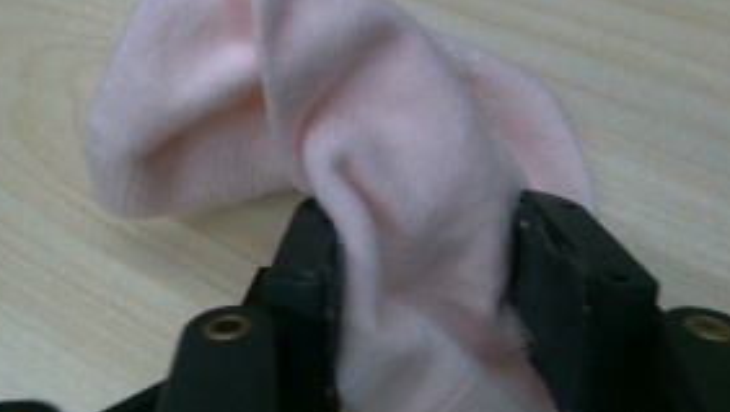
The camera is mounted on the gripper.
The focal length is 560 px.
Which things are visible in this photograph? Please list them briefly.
Pink fabric item, black gripper jaws, wooden surface
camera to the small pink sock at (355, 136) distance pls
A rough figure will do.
about 9 centimeters
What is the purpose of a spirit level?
A spirit level is used to check whether a surface is perfectly horizontal or vertical.
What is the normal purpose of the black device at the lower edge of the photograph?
Gripping and holding objects
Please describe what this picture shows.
A black two-jawed gripper is holding a piece of soft, pale pink fabric, which resembles a sock, above a light surface with a wood grain.
